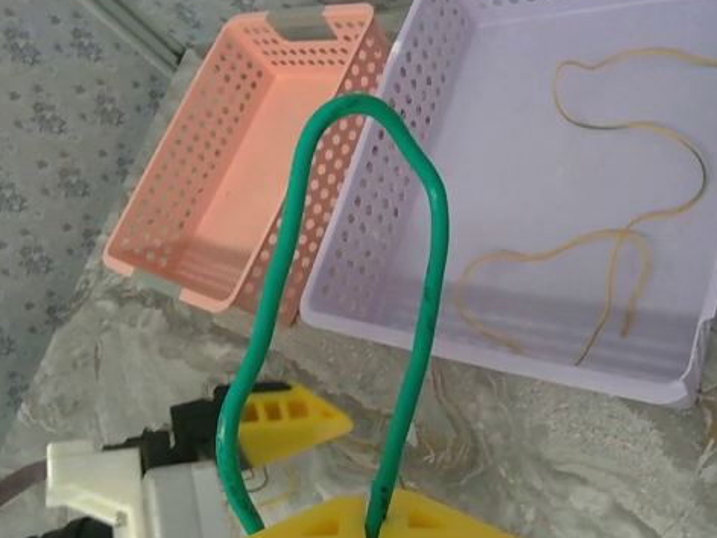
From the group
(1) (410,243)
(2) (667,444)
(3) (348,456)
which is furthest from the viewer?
(1) (410,243)

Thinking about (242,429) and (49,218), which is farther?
(49,218)

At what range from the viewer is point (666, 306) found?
0.36 metres

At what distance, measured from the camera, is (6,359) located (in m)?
0.76

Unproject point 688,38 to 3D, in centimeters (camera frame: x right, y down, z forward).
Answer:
(23.9, -16.6, 43.2)

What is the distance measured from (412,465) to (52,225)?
0.62 meters

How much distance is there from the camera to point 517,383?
1.309 ft

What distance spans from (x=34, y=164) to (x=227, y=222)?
0.32 meters

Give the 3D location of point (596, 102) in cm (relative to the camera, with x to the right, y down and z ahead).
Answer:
(18.0, -12.6, 45.2)

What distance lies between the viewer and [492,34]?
538 mm

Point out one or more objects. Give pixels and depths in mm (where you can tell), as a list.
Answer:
- green cable (350, 99)
- pink basket (240, 160): 667 mm

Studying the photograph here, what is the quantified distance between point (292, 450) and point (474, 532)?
237 mm

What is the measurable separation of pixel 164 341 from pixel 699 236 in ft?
1.62

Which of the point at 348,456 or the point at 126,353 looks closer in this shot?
the point at 348,456

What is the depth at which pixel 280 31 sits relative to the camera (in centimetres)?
61.3

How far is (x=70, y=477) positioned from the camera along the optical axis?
0.19 meters

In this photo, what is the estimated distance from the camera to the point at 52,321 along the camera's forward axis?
808 millimetres

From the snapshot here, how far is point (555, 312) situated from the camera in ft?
1.32
